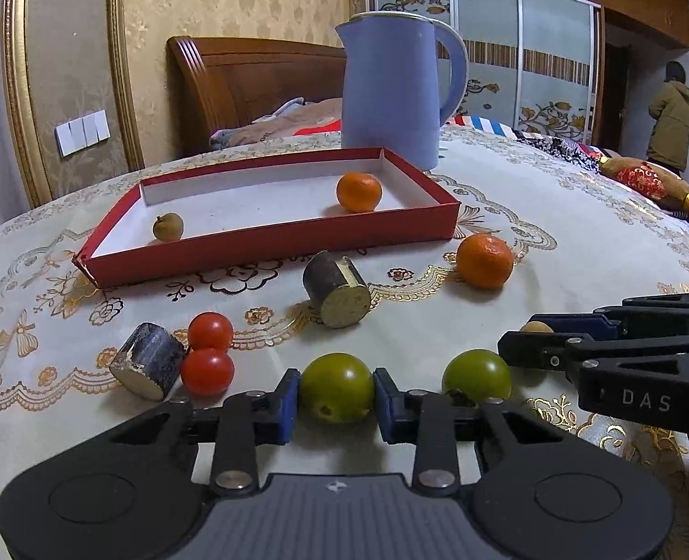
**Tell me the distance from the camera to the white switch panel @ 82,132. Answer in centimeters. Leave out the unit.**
70

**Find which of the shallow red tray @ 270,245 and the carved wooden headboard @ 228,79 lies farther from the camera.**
carved wooden headboard

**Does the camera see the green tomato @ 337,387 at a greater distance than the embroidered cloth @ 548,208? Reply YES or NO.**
NO

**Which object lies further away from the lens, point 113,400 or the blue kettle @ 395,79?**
blue kettle @ 395,79

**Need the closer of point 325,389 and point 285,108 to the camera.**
point 325,389

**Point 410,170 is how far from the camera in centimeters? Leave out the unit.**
37

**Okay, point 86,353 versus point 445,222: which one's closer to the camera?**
point 86,353

